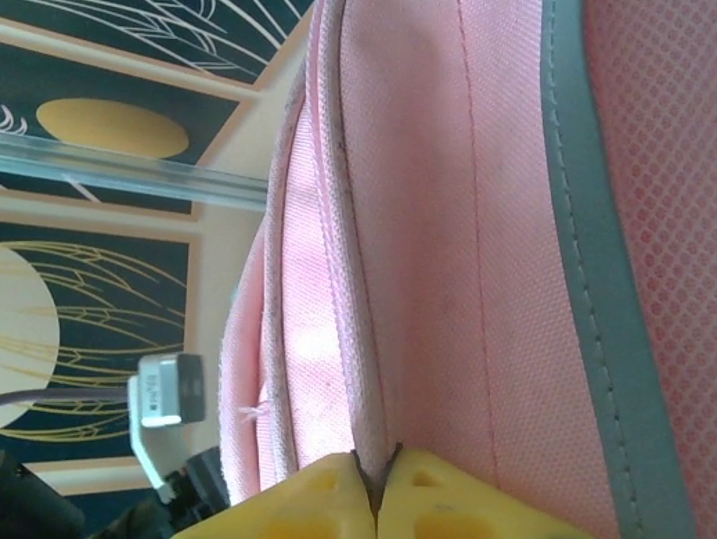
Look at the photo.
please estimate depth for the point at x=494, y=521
0.067 m.
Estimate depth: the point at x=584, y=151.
0.096 m.
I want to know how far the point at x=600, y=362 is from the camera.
0.087 m.
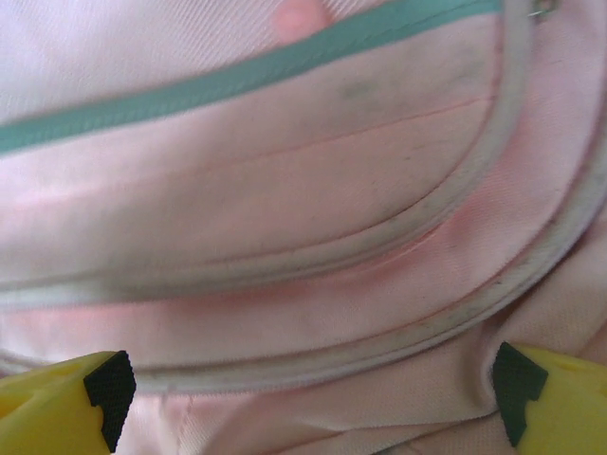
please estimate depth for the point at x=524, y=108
0.117 m.
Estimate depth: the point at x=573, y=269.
0.110 m.
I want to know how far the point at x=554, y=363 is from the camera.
0.077 m.
